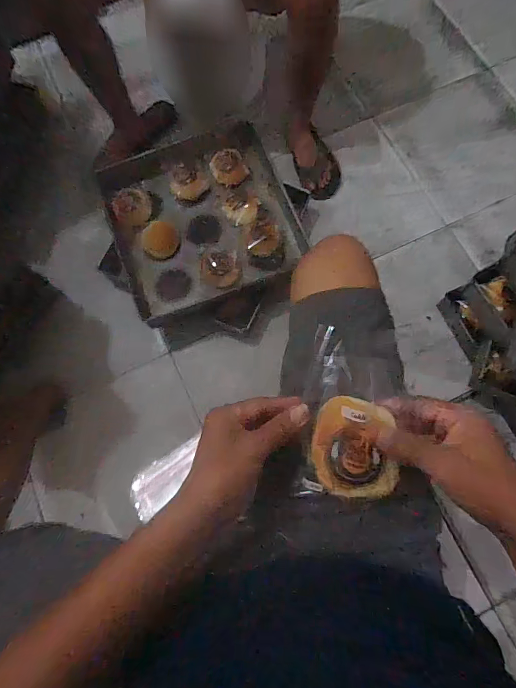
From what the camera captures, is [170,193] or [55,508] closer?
[55,508]

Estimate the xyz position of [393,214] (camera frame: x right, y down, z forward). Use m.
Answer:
(0.362, -0.346, 1.028)

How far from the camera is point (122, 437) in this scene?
93.0 cm

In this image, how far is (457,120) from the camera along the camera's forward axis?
1.160 metres

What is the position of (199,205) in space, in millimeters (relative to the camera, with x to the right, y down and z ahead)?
(-143, -340, 943)

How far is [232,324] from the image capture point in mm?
942

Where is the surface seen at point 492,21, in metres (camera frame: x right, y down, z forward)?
(0.693, -0.956, 1.137)

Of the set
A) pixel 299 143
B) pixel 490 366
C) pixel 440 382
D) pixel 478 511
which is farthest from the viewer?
pixel 299 143

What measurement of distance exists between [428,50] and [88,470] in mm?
1552

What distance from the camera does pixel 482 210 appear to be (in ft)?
3.410

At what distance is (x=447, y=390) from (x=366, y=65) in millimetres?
1064

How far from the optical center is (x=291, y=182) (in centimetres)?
98.9

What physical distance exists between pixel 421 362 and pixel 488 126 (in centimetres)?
76.4

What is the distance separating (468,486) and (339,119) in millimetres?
1032

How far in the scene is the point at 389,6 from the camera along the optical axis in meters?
1.217

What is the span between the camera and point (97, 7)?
2.791ft

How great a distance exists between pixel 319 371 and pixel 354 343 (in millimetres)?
61

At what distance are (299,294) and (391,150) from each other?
825 millimetres

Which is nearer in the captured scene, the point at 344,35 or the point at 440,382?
the point at 440,382

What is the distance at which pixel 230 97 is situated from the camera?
1.021 metres

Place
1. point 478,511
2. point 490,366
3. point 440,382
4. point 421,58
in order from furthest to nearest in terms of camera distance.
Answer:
point 421,58, point 440,382, point 490,366, point 478,511

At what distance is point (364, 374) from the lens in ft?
1.485

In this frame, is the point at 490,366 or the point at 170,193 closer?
the point at 490,366
